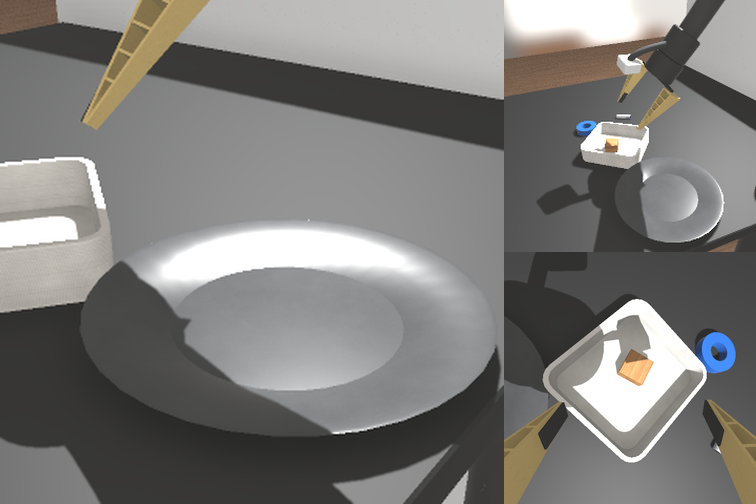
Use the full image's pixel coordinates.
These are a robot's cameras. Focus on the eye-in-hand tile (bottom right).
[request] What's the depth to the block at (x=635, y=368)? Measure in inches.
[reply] 8.7
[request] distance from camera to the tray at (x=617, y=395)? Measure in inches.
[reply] 9.3
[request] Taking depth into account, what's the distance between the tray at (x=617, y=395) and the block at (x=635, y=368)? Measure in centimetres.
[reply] 4.7
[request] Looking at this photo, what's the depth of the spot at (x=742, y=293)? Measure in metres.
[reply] 0.311
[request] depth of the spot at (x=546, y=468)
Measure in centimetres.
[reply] 21.3
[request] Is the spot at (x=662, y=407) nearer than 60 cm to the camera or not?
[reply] yes
